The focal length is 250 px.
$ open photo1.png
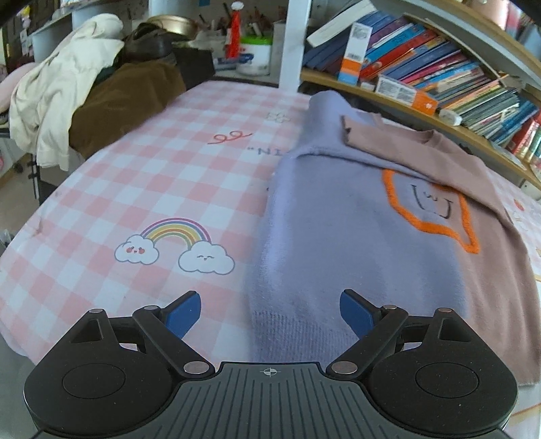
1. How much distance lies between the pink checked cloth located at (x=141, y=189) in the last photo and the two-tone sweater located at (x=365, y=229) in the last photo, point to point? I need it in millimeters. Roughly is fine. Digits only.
232
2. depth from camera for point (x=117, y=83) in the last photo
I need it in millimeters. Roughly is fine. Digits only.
308
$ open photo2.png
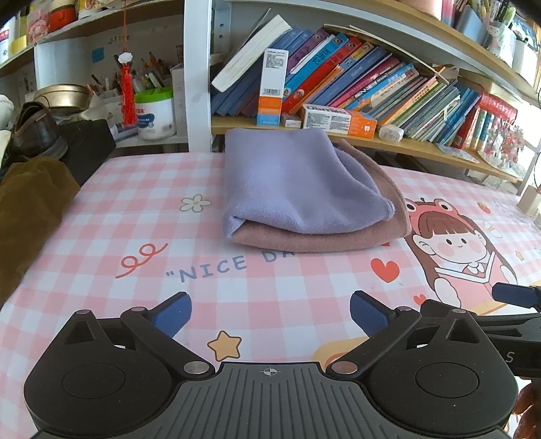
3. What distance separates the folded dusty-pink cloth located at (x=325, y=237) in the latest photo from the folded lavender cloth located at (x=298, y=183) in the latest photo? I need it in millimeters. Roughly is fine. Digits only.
66
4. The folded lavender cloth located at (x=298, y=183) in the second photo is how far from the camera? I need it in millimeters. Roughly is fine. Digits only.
269
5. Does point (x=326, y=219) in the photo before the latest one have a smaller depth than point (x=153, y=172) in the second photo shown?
Yes.
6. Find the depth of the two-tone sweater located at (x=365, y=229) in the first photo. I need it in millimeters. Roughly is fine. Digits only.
225
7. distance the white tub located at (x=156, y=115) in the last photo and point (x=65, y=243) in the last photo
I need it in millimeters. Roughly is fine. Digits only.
307
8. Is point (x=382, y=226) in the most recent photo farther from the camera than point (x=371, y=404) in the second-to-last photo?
Yes.
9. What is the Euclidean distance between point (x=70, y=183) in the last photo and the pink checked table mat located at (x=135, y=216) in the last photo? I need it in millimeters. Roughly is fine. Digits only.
116
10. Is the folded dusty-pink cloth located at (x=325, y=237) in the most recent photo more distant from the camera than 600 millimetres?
No.
